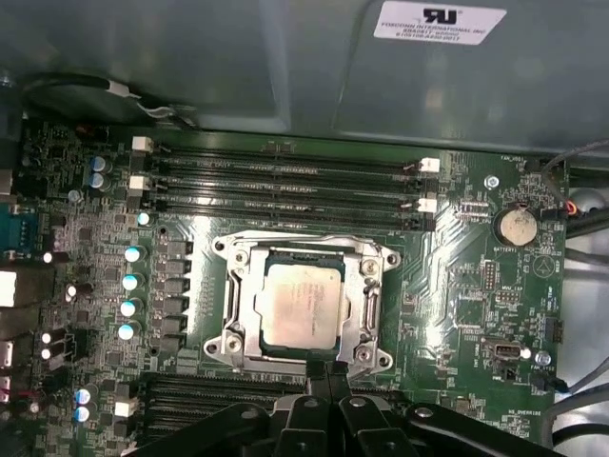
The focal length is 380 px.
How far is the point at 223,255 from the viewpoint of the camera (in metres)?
0.205

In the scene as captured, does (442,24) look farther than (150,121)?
No

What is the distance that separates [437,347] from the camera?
20.6cm

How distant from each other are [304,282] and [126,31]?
0.132m

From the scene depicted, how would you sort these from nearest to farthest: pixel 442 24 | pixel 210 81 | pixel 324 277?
pixel 442 24, pixel 210 81, pixel 324 277

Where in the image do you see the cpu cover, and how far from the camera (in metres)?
[367,307], 0.200 metres

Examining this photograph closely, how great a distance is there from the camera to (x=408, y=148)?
8.08 inches

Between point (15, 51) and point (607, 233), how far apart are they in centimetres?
30.7

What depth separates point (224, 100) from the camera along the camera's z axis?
17.7 cm

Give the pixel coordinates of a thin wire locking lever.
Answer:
(295, 239)

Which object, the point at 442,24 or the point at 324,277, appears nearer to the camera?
the point at 442,24

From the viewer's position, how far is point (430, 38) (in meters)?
0.105

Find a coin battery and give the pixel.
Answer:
(517, 226)

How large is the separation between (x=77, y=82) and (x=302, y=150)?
0.108m

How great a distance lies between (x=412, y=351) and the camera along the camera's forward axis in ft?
0.676

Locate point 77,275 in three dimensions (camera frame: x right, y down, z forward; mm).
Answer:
(-123, 24, 206)

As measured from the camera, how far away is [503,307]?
20.7 centimetres

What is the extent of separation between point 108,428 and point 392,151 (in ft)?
0.711

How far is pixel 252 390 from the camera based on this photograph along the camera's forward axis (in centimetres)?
20.3

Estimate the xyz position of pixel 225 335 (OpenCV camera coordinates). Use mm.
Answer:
(-41, 55, 201)
